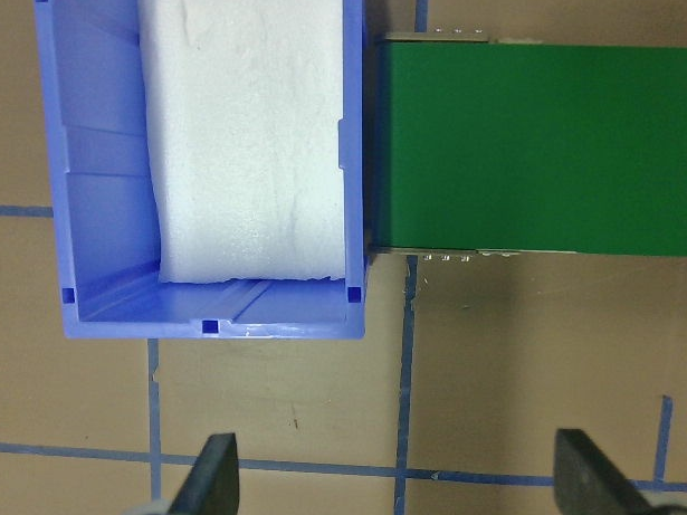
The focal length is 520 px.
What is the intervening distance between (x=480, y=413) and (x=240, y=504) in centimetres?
25.1

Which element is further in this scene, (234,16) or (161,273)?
(161,273)

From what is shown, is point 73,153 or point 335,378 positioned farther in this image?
point 335,378

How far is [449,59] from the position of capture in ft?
1.210

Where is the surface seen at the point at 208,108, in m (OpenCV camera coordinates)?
(-0.111, -0.122, 0.428)

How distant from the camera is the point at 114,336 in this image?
348 millimetres

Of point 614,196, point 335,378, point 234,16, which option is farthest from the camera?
point 335,378

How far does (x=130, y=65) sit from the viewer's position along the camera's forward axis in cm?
41.5

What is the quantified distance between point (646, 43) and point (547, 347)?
0.271m

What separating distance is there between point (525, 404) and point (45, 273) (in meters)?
0.465

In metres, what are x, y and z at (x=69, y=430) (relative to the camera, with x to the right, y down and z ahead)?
(-0.270, 0.171, 0.514)

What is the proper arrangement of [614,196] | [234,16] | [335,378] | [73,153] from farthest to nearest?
[335,378] → [234,16] → [614,196] → [73,153]

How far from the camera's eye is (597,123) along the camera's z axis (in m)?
0.370

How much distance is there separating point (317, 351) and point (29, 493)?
1.098ft

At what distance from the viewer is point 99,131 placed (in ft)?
1.221

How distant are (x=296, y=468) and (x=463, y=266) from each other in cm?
25.2

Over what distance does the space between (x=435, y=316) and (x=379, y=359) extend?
6.5cm

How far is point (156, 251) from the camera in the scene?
0.460 meters

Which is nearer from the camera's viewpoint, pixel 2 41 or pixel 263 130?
pixel 263 130

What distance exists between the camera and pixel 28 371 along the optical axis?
50.8 cm

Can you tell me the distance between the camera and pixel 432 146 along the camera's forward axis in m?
0.380

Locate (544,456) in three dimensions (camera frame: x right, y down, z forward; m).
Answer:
(0.189, 0.187, 0.483)

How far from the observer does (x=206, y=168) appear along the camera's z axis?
0.435 m
